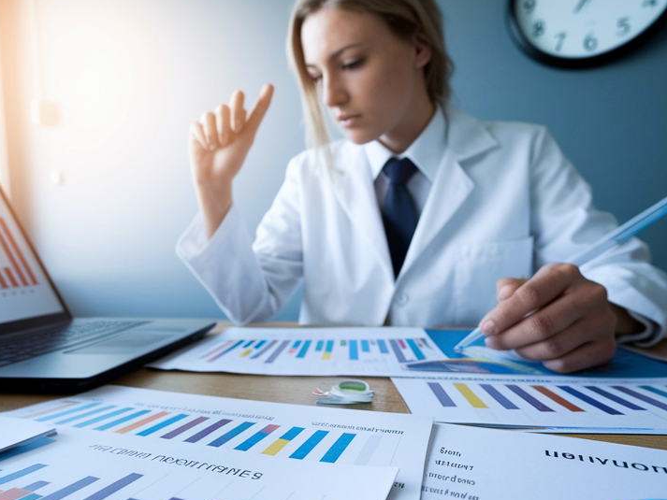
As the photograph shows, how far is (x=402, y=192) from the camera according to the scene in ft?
3.49

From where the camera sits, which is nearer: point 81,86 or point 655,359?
point 655,359

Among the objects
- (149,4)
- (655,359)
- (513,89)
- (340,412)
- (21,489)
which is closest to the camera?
(21,489)

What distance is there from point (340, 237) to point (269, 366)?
2.14 ft

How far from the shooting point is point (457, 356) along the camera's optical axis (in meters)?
0.50

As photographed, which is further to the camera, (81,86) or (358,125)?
(81,86)

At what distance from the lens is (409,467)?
232 mm

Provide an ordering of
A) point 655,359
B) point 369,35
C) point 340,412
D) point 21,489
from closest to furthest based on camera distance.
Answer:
point 21,489 → point 340,412 → point 655,359 → point 369,35

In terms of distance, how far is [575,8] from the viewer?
1.34 metres

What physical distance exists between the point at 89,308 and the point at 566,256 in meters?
1.73

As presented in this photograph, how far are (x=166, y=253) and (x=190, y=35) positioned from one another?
2.65ft

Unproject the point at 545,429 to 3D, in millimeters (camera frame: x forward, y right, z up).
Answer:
(298, 125, -110)

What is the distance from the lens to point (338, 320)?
1.02 metres

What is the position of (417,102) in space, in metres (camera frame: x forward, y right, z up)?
(1.15, 0.18, 0.34)

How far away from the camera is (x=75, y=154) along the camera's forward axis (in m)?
1.79

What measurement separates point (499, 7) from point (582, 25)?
22 centimetres

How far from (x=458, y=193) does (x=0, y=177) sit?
184cm

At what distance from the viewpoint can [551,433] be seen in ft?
0.97

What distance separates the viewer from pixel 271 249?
110 centimetres

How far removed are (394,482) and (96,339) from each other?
1.32 ft

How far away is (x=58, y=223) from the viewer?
1.82 metres

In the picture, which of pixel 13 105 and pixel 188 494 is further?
pixel 13 105

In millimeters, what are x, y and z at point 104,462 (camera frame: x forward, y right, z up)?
(220, -120, -111)
